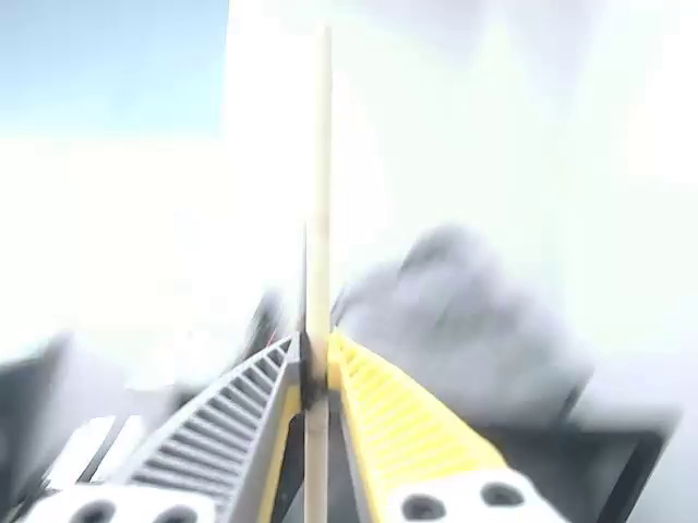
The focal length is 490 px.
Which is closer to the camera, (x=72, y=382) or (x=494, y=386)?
(x=494, y=386)

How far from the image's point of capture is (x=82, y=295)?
212.7cm

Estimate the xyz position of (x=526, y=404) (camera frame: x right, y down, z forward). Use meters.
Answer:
(0.298, 0.235, 0.785)

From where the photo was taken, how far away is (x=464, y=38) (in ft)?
4.266

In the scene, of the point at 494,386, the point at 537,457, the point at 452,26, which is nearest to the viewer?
the point at 537,457

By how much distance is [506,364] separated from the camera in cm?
82.3

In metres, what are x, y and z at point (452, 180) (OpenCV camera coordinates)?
(0.319, -0.211, 1.379)

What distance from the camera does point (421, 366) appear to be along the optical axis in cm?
80.7

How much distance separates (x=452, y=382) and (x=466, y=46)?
0.927 metres

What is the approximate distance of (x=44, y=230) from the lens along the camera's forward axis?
6.896 feet

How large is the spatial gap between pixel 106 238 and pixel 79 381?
0.622 metres

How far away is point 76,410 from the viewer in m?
2.115

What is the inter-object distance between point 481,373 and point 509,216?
716 mm

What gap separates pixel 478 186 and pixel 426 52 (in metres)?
0.384

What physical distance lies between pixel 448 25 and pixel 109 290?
1700 millimetres

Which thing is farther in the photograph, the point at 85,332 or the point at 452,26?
the point at 85,332

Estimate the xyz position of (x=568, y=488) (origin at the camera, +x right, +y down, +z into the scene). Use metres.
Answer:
(0.262, 0.263, 0.563)

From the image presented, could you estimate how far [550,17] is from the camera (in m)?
1.274

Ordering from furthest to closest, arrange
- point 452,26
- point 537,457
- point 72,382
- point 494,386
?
point 72,382 > point 452,26 > point 494,386 > point 537,457

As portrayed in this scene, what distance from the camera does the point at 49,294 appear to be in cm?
211.0

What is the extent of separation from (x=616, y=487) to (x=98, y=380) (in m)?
2.067

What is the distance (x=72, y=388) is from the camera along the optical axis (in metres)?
2.113

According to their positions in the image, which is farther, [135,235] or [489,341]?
[135,235]
